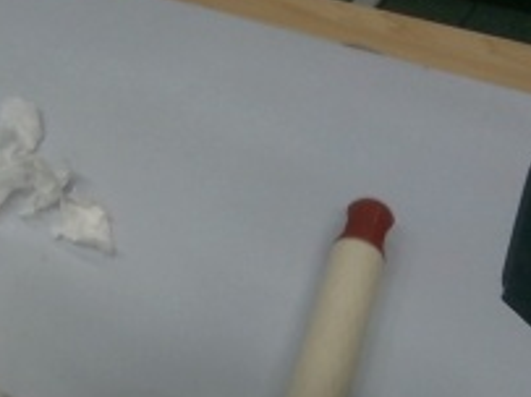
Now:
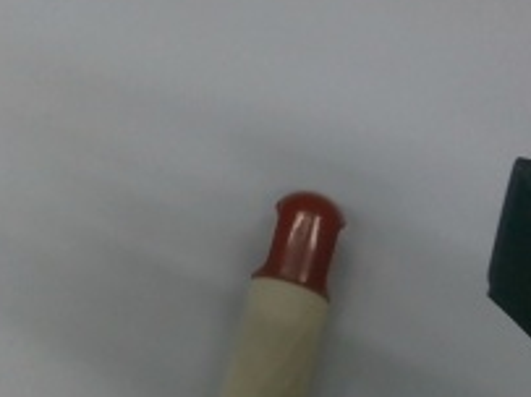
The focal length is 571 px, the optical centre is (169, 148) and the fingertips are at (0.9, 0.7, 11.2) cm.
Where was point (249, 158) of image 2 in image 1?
[326, 186]
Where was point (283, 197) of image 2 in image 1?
[352, 201]
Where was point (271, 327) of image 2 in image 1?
[347, 264]
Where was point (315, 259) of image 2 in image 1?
[375, 230]
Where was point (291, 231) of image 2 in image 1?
[360, 214]
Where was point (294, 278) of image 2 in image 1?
[361, 235]
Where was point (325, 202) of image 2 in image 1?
[382, 205]
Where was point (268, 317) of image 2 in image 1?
[344, 260]
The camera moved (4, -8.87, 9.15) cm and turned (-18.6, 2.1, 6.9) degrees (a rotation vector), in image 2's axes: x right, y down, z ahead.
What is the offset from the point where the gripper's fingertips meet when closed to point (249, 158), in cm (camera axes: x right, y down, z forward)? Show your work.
Match in image 1: (326, 186)
Lens distortion: small
Corrected for the turn = (326, 186) rotated by (18.6, -2.1, -6.9) degrees = (301, -21)
Shift in y = -21 - 158 = -179 px
Pixels from centre = -21 - 148 = -169 px
Depth = (focal length × move down - pixels from centre × move ahead) / shift = (571 × (-8.87) - (-169) × 9.15) / (-179) = (-5064.77 - (-1546.35)) / (-179) = -3518.42 / (-179) = 19.7 cm
Right of the camera = (x - centre x) × depth / focal length = (249 - 169) × 19.7 / 571 = 2.8 cm
Down from the camera = (y - centre y) × depth / focal length = (158 - 148) × 19.7 / 571 = 0.3 cm
Offset = (right, down, depth) - fingertips = (2.8, 0.3, 19.7) - (0.9, 0.7, 11.2) = (1.9, -0.4, 8.5) cm
Is that point where the fingertips would close? no
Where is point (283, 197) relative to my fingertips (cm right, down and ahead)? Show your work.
Match in image 1: (352, 201)
Lens distortion: small
Corrected for the turn = (352, 201) rotated by (18.6, -2.1, -6.9) degrees = (328, -8)
Shift in y = -8 - 197 = -205 px
Pixels from centre = -8 - 148 = -156 px
Depth = (focal length × move down - pixels from centre × move ahead) / shift = (571 × (-8.87) - (-156) × 9.15) / (-205) = (-5064.77 - (-1427.4)) / (-205) = -3637.37 / (-205) = 17.7 cm
Right of the camera = (x - centre x) × depth / focal length = (283 - 169) × 17.7 / 571 = 3.5 cm
Down from the camera = (y - centre y) × depth / focal length = (197 - 148) × 17.7 / 571 = 1.5 cm
Offset = (right, down, depth) - fingertips = (3.5, 1.5, 17.7) - (0.9, 0.7, 11.2) = (2.6, 0.8, 6.5) cm
Is that point where the fingertips would close? no
